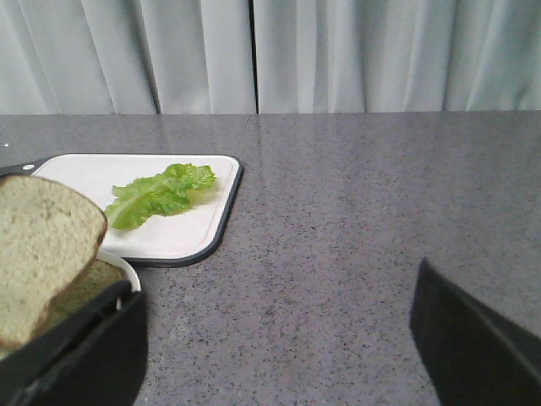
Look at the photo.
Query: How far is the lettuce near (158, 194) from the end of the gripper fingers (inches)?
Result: The gap is 16.9 in.
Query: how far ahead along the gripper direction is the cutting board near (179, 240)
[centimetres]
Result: Roughly 31.9 cm.
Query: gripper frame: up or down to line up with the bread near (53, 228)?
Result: In gripper coordinates, pointing straight at the bread near (53, 228) requires the gripper to move down.
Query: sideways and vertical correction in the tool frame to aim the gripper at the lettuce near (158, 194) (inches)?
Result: The sideways and vertical offset from the gripper's axis to the lettuce near (158, 194) is 5.6 in to the left and 4.5 in down.
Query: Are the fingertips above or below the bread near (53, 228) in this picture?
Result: The fingertips appear below the bread near (53, 228) in the picture.
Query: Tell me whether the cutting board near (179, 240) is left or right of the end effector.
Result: For the cutting board near (179, 240), it's left.
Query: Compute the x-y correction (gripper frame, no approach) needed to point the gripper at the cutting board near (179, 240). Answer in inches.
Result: To center the cutting board near (179, 240) on the tool axis, the gripper moves 4.1 in to the left and 5.6 in down.
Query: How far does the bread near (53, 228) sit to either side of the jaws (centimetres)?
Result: 18.8 cm to the left to line up with the bread near (53, 228).
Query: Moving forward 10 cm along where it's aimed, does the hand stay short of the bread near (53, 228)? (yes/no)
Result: yes
